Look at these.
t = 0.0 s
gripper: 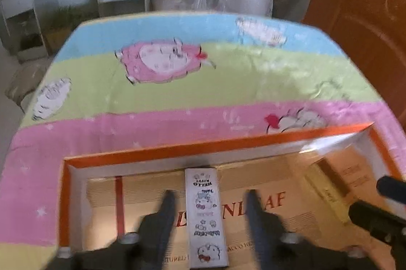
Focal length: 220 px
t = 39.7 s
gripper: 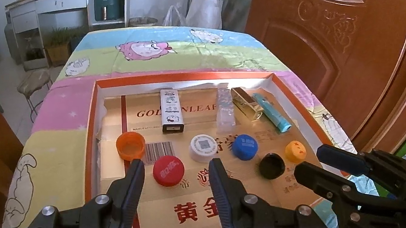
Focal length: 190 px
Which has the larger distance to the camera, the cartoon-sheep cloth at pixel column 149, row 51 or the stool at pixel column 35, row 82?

The farther one is the stool.

